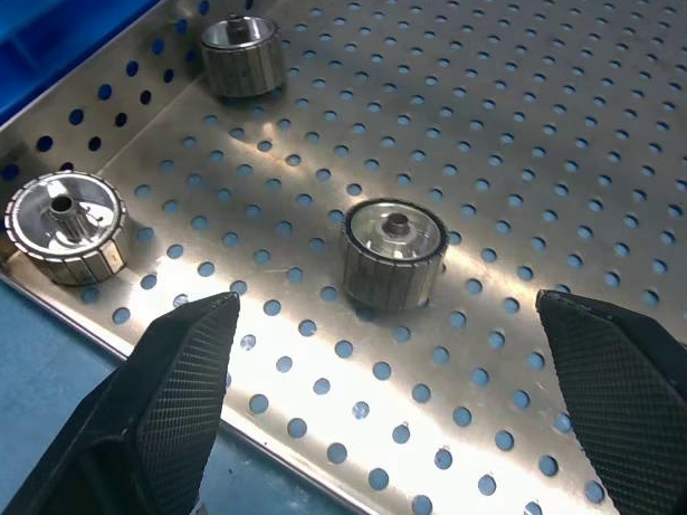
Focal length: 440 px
3D distance between the spot at <303, 432> and the spot at <234, 117> ... 5.8 inches.
farthest of the spot at <303, 432> and the spot at <490, 318> ... The spot at <490, 318>.
the spot at <318, 318> z distance from camera ... 6.6 inches.
d(the spot at <85, 179>, the spot at <378, 229>) ... 4.3 inches.
